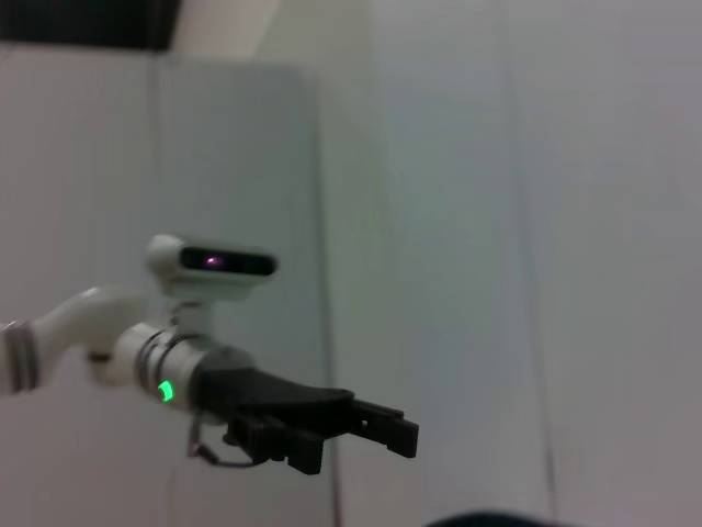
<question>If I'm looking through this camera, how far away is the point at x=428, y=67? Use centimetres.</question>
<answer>105.4 cm</answer>
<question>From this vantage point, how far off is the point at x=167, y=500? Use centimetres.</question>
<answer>153.7 cm</answer>
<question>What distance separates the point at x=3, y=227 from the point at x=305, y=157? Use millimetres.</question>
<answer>713 mm</answer>
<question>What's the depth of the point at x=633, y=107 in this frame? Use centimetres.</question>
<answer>69.5 cm</answer>
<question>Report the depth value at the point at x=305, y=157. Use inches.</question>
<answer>66.7 in</answer>
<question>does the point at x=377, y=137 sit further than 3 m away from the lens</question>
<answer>No</answer>
